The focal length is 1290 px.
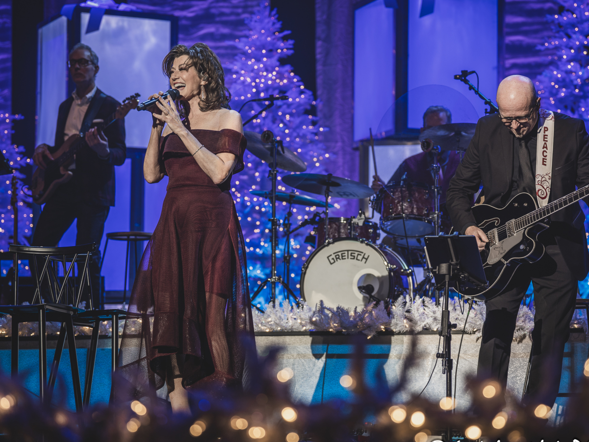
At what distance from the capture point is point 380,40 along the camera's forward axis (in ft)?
58.4

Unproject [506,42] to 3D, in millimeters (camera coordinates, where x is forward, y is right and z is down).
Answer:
(19863, 3266, -2755)

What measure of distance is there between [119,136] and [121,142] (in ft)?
0.28

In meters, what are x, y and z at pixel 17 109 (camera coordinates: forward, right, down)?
(19.13, -4.09, -1.65)

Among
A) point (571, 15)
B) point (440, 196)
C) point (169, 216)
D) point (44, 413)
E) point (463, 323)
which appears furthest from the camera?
point (571, 15)

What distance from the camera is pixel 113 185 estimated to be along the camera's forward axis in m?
12.8

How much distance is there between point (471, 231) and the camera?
6651 mm

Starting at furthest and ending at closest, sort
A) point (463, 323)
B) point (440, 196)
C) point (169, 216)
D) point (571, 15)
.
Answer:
point (571, 15) > point (440, 196) > point (463, 323) > point (169, 216)

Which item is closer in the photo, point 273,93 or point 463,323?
point 463,323

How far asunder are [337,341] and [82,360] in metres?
1.80

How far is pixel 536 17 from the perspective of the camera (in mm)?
19624

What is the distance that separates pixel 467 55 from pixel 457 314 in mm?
8958

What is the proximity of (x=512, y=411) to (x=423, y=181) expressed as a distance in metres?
11.1

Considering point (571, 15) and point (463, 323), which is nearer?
point (463, 323)

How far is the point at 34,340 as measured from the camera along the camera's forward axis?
29.7 feet

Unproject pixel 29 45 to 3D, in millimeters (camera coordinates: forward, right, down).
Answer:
(19456, -3987, -2633)

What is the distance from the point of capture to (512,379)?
8.12m

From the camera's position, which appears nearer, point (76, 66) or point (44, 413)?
point (44, 413)

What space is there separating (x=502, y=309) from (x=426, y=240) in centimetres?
51

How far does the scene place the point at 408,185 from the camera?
1201 centimetres

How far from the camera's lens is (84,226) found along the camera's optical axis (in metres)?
12.5

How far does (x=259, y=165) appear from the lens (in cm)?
1816

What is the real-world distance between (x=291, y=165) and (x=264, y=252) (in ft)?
17.2
